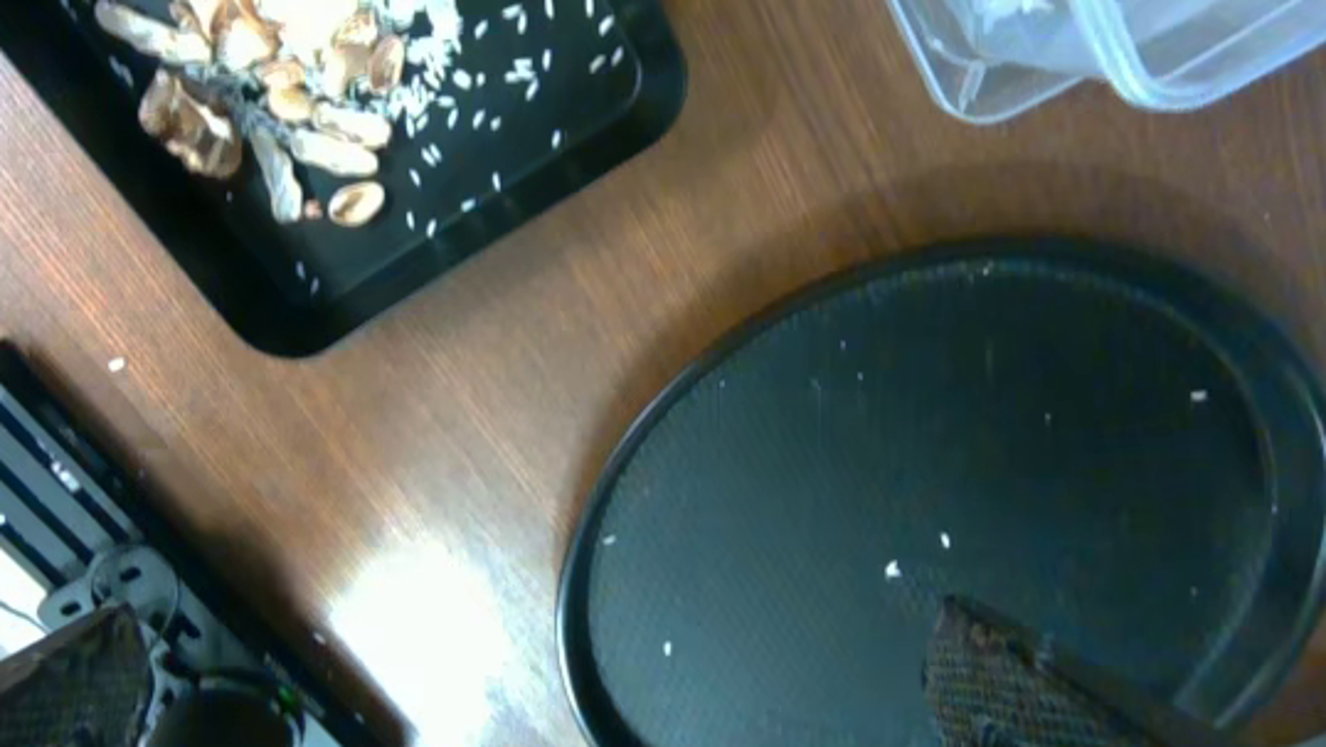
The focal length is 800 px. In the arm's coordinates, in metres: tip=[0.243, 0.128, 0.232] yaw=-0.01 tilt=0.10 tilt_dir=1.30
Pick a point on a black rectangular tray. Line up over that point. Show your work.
Black rectangular tray: at (299, 282)
Going straight down, the gripper lands at: (531, 230)
Error right in the picture ≈ -0.095 m
Error up in the picture ≈ -0.021 m
Picture right, in the arm's axes = (cos(yaw), sin(yaw)) = (cos(-0.01), sin(-0.01)) = (1.000, -0.010)
Picture up, in the arm's axes = (-sin(yaw), cos(yaw)) = (0.010, 1.000)
Move = error right × picture right + error up × picture up = -0.095 × (1.000, -0.010) + (-0.021) × (0.010, 1.000) = (-0.095, -0.020) m
New position = tip + move = (0.243, 0.128) + (-0.095, -0.020) = (0.148, 0.108) m
Length of the move = √((-0.095)² + (-0.020)²) = 0.097 m
Already lined up (within 0.02 m)? 0.097 ≥ 0.02, so no
